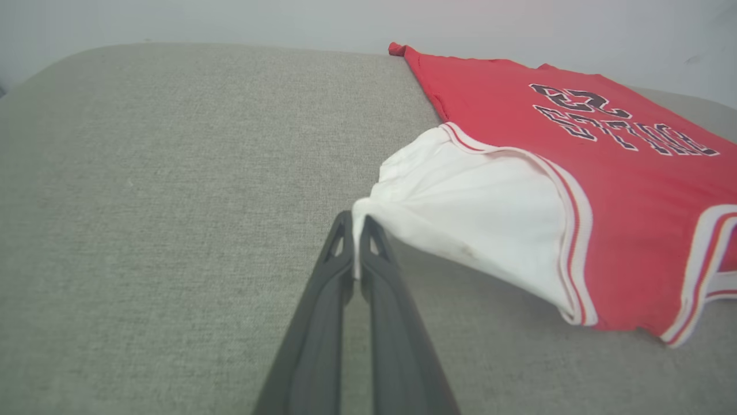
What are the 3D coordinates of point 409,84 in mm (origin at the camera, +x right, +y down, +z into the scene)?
(45, -122, 298)

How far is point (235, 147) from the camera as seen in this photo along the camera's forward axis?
20.4 centimetres

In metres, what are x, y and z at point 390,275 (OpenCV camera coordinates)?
(0.006, 0.020, 0.074)

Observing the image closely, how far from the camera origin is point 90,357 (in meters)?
0.117

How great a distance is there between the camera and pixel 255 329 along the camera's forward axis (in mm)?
132

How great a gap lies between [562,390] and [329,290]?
0.142 metres

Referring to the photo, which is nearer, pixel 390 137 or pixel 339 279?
pixel 339 279

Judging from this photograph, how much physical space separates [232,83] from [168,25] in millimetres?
336

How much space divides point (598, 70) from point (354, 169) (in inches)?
26.41

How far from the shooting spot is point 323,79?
28.6 centimetres

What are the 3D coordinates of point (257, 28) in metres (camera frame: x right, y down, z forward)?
(-0.189, -0.292, 0.474)

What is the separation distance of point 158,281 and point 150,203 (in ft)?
0.177

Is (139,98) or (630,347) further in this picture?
(139,98)

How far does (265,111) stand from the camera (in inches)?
9.34

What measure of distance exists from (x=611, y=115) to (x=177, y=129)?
16.64 inches

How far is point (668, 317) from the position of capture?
5.87 inches

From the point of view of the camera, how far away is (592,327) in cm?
14.9

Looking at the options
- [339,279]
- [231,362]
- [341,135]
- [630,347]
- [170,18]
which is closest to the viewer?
[339,279]

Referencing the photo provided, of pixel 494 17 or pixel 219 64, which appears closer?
pixel 219 64

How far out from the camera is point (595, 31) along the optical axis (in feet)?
1.686

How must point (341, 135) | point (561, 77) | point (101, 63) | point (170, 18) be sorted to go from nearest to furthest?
point (341, 135)
point (101, 63)
point (561, 77)
point (170, 18)

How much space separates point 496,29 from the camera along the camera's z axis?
50.3 centimetres

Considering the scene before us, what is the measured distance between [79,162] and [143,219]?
8.1 cm
